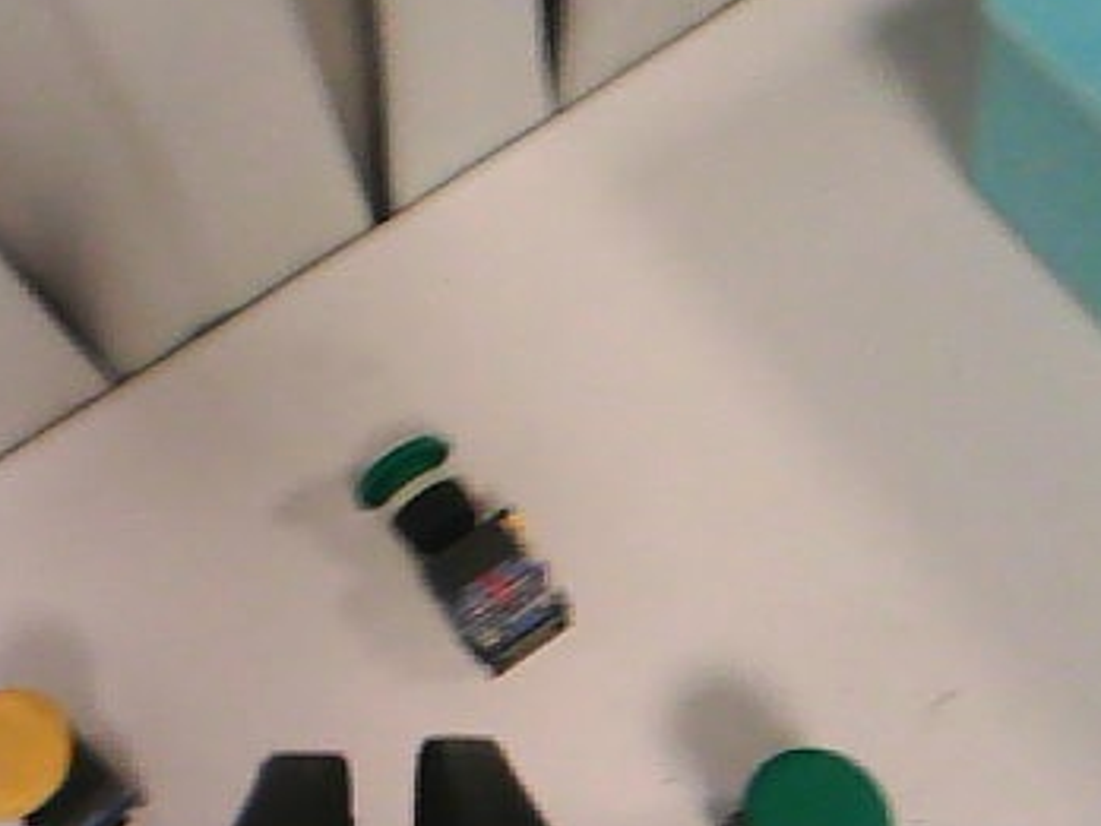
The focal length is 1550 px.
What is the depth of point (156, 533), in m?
0.556
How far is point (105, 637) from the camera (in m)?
0.544
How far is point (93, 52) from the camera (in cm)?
40.3
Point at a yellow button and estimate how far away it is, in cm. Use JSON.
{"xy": [14, 735], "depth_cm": 45.3}
